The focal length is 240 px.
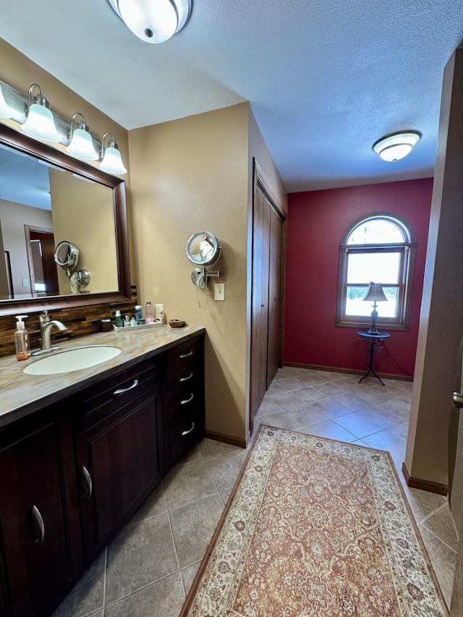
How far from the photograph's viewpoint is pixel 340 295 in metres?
3.32

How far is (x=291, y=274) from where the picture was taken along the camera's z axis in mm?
3496

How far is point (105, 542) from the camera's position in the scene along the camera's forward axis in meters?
1.11

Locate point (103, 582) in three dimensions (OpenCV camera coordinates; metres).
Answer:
(-0.56, 1.19, 1.05)

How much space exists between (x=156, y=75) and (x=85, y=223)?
3.31 ft

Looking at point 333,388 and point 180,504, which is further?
point 333,388

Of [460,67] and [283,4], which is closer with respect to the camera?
[283,4]

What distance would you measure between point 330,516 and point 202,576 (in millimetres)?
740

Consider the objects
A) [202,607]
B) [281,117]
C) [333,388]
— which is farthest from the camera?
[333,388]

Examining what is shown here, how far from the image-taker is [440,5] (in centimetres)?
106

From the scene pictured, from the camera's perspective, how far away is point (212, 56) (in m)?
1.31

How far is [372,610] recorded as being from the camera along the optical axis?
0.96 m

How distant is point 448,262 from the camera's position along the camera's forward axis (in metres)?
1.37

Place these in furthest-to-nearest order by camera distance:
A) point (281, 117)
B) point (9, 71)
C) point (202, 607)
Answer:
point (281, 117), point (9, 71), point (202, 607)

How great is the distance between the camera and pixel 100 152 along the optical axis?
5.58ft

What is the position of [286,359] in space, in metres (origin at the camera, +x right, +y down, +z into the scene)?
(0.84, 0.77, 3.65)

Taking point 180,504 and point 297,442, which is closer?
point 180,504

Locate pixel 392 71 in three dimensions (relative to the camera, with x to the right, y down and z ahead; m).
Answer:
(0.94, -1.38, 1.40)

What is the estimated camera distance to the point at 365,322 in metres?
3.26

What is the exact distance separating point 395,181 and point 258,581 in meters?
3.82

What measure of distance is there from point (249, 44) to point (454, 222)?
4.74 feet

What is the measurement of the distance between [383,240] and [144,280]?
9.73 feet

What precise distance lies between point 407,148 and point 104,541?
3.33m
